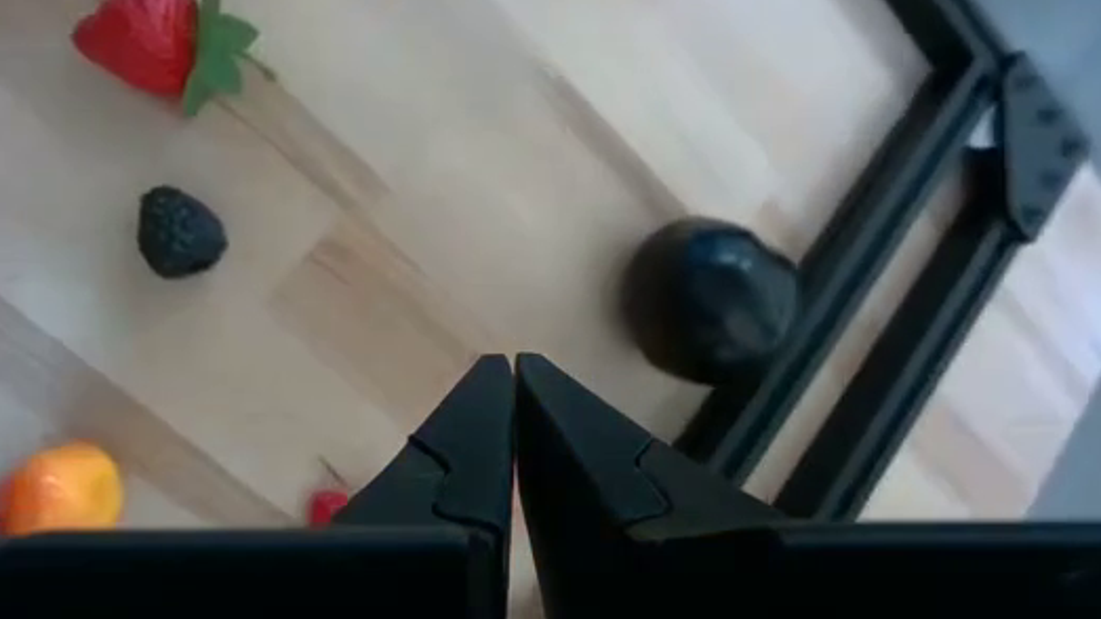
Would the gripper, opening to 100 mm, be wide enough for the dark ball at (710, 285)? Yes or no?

Yes

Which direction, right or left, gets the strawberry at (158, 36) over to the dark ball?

Right

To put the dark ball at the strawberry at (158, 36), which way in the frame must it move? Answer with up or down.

Up

